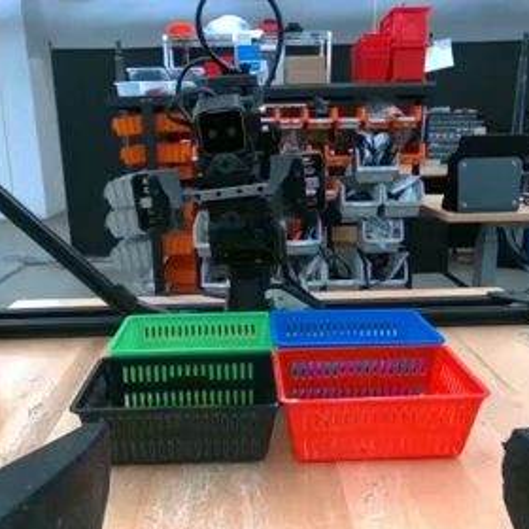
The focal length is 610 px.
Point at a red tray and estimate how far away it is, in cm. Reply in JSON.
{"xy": [380, 403], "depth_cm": 42.9}
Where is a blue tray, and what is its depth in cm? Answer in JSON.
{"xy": [318, 327], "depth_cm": 60.7}
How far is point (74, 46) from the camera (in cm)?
405.6
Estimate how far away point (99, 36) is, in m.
4.036
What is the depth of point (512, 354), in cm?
65.6
